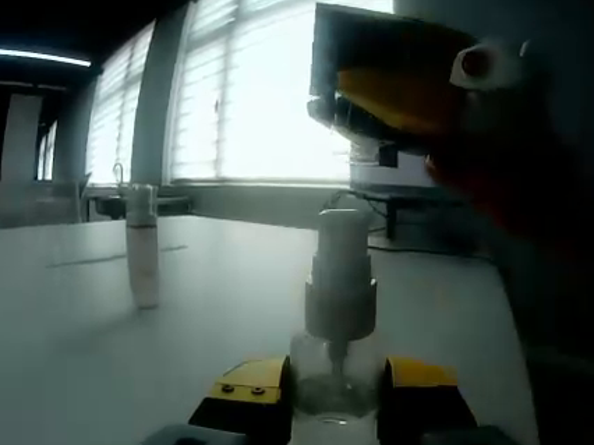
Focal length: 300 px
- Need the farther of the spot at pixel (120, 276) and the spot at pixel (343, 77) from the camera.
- The spot at pixel (120, 276)
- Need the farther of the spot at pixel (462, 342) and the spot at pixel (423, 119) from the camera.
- The spot at pixel (462, 342)
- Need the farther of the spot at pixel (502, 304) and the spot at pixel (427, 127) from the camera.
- The spot at pixel (502, 304)
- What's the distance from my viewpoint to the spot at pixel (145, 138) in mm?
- 2340 mm
